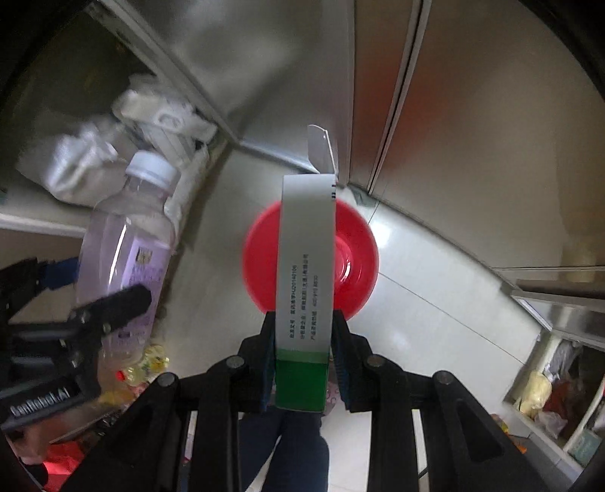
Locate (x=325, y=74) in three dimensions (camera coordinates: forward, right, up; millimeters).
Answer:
(177, 20, 183)

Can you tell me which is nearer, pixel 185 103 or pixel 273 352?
pixel 273 352

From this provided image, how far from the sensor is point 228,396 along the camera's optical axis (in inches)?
2.23

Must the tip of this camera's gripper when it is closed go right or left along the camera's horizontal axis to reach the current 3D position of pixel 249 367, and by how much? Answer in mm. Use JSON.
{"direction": "left", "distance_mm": 21}

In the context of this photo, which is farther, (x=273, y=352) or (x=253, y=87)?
(x=253, y=87)

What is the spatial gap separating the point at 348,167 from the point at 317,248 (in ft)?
1.121

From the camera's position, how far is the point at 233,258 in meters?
0.576

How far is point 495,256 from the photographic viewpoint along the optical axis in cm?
34.5

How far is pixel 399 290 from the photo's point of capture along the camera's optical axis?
51.8 centimetres

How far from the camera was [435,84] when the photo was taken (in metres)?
0.122

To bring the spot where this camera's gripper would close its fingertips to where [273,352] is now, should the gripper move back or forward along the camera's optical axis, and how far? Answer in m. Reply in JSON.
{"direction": "back", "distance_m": 0.040}

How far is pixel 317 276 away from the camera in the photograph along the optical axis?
0.299 feet

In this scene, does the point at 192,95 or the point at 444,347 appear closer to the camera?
the point at 192,95

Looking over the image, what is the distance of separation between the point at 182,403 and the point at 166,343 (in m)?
0.715

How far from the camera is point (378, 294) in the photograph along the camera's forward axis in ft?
1.721

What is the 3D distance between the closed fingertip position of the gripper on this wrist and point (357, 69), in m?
0.210

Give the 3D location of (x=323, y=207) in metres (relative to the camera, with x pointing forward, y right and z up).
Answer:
(0.092, 0.008, 0.020)

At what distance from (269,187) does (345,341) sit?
533 millimetres

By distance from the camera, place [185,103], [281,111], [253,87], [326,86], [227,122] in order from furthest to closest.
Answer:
1. [227,122]
2. [185,103]
3. [281,111]
4. [253,87]
5. [326,86]

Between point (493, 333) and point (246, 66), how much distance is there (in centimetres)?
81.3

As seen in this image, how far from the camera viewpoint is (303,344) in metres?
0.090

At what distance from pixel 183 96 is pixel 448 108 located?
17.71 inches

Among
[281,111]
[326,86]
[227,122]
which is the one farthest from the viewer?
[227,122]

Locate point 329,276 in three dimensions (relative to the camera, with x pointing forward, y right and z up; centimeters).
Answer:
(9.0, 1.0, -0.7)

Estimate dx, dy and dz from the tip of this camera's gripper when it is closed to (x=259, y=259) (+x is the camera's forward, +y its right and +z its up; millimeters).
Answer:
(234, -74, 33)

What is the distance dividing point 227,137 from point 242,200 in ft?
0.570

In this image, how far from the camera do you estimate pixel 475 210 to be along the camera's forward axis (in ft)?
0.866
